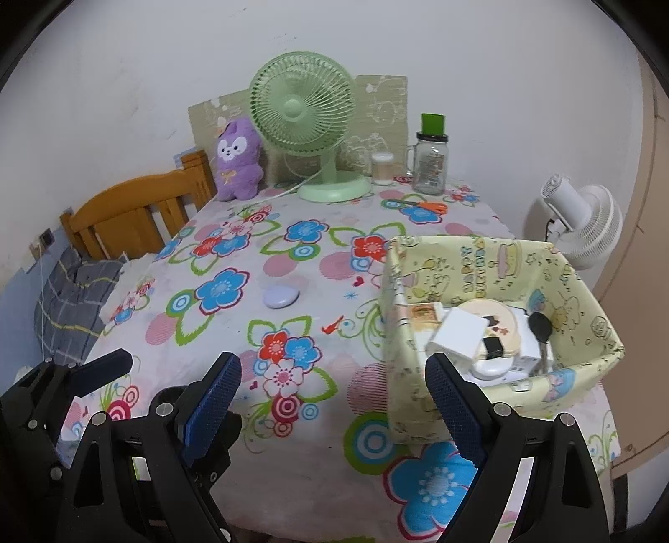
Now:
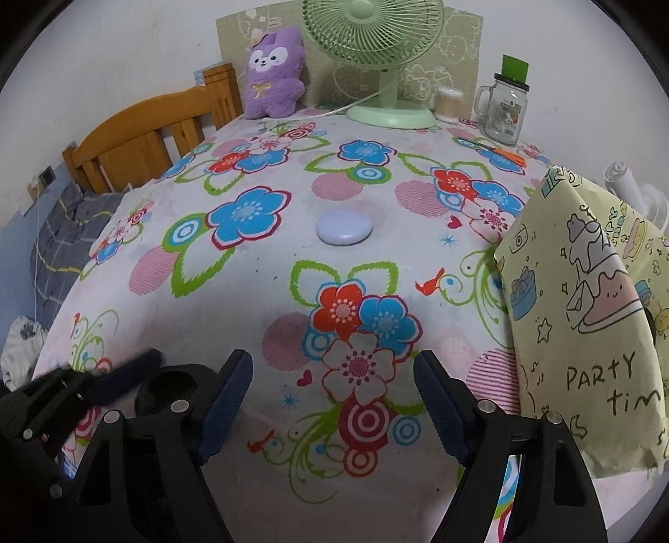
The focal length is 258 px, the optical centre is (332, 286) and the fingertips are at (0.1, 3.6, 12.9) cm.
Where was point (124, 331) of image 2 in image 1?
[145, 368]
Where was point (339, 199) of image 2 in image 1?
[280, 275]
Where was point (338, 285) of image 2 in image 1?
[274, 333]
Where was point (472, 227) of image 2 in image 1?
[372, 282]
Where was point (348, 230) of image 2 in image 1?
[282, 298]
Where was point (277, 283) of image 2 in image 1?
[239, 334]
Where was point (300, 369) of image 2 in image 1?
[251, 380]
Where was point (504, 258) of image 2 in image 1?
[382, 304]
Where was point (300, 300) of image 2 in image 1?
[252, 343]
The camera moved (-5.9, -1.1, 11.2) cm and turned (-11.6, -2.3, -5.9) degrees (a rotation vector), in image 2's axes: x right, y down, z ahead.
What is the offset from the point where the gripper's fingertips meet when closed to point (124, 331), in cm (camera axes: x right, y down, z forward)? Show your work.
Same point in image 1: (145, 368)
Lens distortion: too large to triangulate
Depth ~ 15.5 cm
Right of the camera ~ -16.7 cm
Down from the camera ~ 3.7 cm
From the fingertips = (right, down, depth) - fingertips = (-16.7, 3.7, 15.5) - (0.1, 3.6, 12.9) = (-16.8, 0.1, 2.6) cm
Between the fingers? no
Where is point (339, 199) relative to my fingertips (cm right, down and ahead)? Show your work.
Same point in image 1: (280, 275)
Lens distortion: small
With the camera's turn undone = (280, 275) rotated by (11.6, 2.3, 5.9) degrees = (293, 217)
Shift in x = 293 - 339 = -46 px
Pixels from centre = 293 - 332 = -39 px
Depth = (focal length * move right - pixels from centre * move ahead) / shift = (258 * (-5.9) - (-39) * 11.2) / (-46) = (-1522.2 - (-436.8)) / (-46) = -1085.4 / (-46) = 23.6 cm
Right of the camera ~ 0.6 cm
Down from the camera ~ -8.2 cm
From the fingertips = (right, down, depth) - fingertips = (0.6, -8.2, 23.6) - (0.1, 3.6, 12.9) = (0.5, -11.8, 10.7) cm
Between the fingers? no
